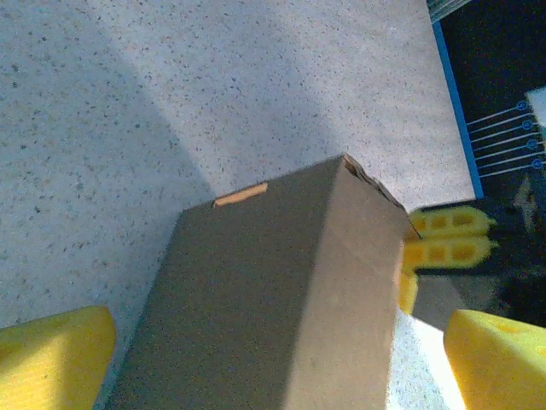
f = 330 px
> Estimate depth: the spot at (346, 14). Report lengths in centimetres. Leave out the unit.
46
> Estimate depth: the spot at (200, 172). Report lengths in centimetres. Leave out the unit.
28
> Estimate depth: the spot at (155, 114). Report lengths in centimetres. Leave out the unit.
26
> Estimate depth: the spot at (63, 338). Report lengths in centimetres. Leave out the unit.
7
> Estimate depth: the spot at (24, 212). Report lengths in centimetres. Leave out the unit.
20
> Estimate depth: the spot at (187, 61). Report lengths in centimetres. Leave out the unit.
29
